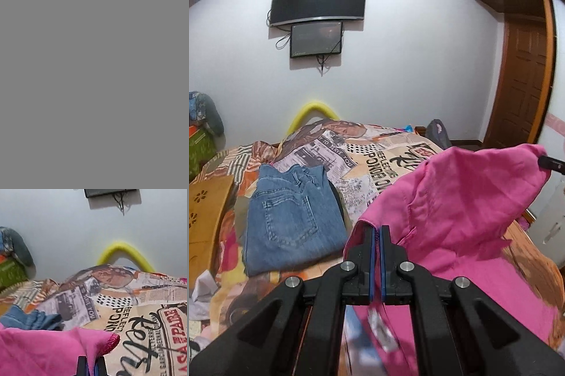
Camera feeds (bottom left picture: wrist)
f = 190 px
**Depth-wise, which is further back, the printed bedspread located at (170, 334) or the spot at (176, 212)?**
the spot at (176, 212)

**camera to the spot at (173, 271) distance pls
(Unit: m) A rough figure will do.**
1.5 m

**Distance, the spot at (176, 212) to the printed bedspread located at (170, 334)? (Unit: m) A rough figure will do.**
1.2 m

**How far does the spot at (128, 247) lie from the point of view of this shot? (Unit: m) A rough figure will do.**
1.5 m

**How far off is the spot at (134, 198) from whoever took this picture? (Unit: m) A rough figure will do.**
1.3 m

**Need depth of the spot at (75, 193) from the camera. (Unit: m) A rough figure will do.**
1.5 m

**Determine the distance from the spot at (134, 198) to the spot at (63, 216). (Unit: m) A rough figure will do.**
0.6 m

